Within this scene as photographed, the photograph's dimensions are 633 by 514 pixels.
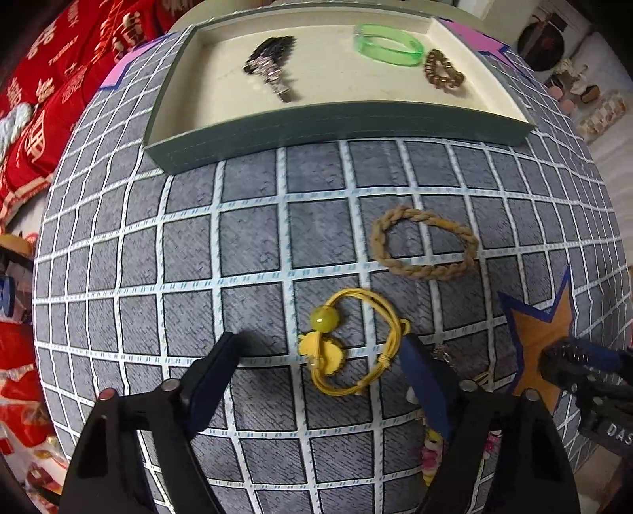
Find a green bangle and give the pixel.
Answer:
[389,43]

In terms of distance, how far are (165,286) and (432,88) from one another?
253mm

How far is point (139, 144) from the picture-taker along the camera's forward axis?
0.470 ft

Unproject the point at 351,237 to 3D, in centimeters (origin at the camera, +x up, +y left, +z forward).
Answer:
(1.8, -1.7, 12.9)

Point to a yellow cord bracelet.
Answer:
(351, 344)

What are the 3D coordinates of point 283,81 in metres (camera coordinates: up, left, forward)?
(0.149, 0.028, 0.148)

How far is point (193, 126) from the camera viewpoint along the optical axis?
0.141 m

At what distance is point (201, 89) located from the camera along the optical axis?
0.490ft

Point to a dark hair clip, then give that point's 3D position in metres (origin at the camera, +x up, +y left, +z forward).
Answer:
(271, 63), at (0.164, 0.038, 0.139)

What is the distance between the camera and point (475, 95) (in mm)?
157

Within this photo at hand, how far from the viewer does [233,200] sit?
0.132m

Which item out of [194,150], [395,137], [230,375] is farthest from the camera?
[395,137]

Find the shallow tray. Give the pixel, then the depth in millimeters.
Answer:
(340, 127), 129 millimeters

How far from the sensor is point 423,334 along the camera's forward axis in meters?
0.120

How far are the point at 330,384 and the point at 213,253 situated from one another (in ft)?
0.309

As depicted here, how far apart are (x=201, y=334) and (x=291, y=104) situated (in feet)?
0.528

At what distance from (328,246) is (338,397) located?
8.0 cm

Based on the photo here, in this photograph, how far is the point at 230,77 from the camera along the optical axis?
152 millimetres

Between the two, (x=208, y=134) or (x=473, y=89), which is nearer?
(x=208, y=134)

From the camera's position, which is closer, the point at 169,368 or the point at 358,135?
the point at 169,368

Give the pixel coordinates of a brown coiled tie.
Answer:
[443, 73]

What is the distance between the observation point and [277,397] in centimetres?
11.3

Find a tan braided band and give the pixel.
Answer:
[425, 242]
